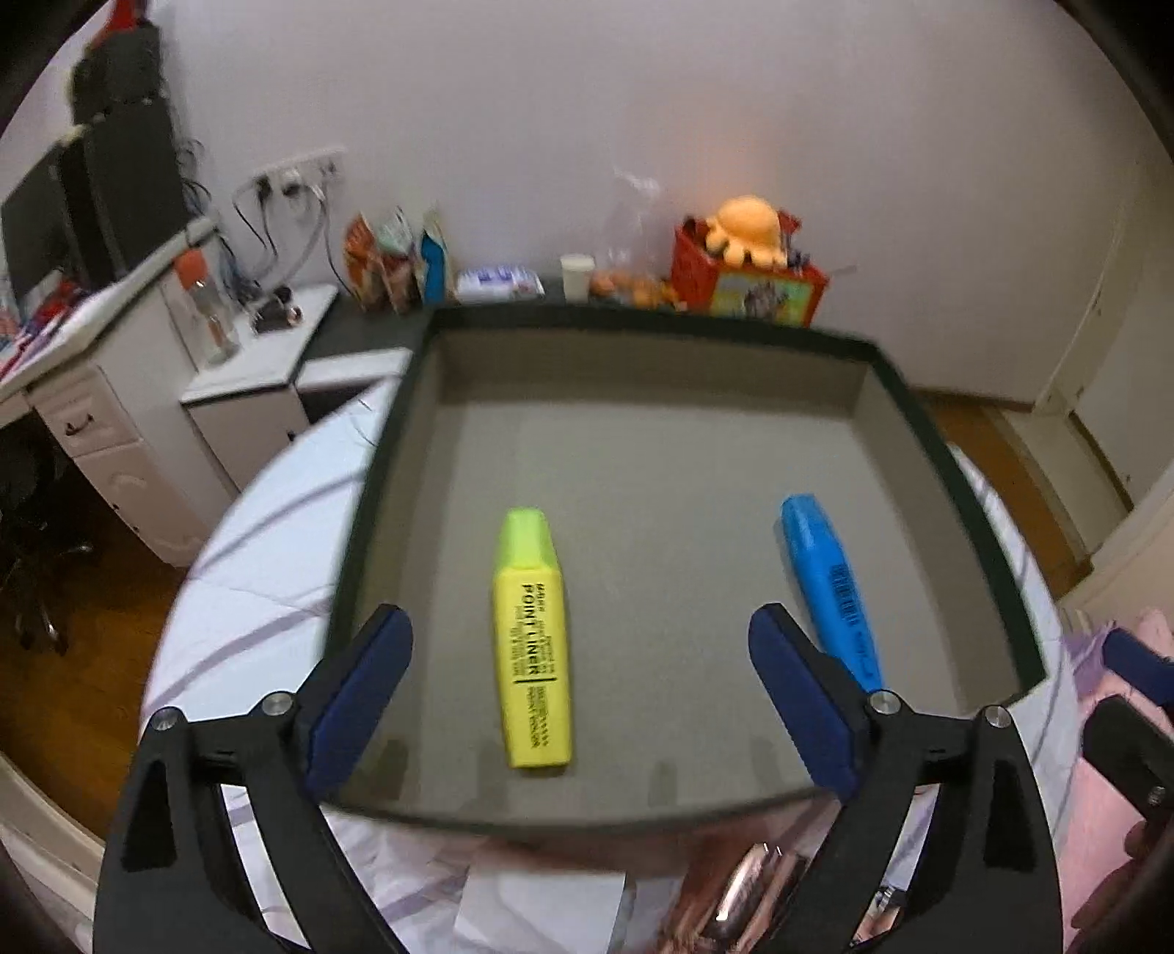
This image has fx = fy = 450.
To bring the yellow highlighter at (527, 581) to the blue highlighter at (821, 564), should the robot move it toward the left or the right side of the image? right
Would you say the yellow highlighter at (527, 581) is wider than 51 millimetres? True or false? false
